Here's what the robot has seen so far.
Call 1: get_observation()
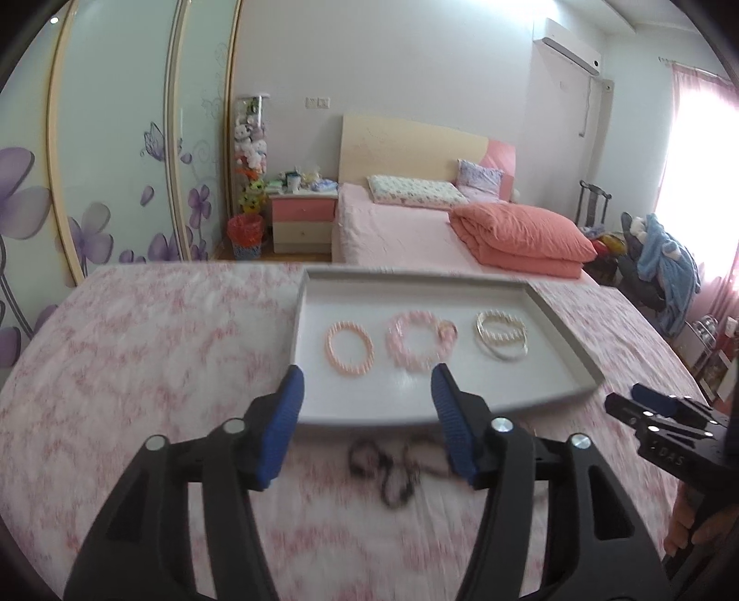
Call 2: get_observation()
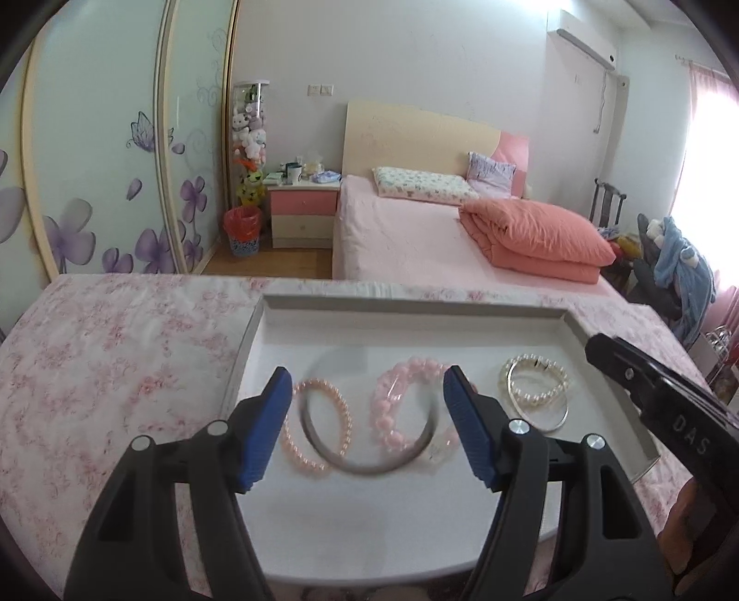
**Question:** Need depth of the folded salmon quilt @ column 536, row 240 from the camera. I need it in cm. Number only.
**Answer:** 97.1

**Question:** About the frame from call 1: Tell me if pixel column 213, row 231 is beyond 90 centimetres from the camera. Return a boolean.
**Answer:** True

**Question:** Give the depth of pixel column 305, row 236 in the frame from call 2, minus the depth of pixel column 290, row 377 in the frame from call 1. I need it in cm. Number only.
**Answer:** 174.1

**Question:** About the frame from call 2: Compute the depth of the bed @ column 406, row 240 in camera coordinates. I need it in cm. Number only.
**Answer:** 116.1

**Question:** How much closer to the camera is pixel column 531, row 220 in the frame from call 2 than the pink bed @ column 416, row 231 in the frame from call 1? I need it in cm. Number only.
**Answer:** 41.0

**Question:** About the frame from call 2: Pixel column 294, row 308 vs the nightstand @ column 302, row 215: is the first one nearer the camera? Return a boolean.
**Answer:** True

